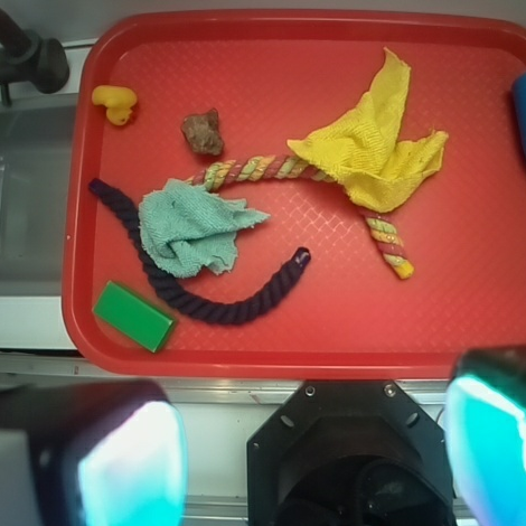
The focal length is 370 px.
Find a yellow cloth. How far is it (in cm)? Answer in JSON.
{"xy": [372, 151], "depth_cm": 27.9}
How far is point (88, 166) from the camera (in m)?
0.286
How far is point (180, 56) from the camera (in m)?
0.302
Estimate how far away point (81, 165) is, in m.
0.280
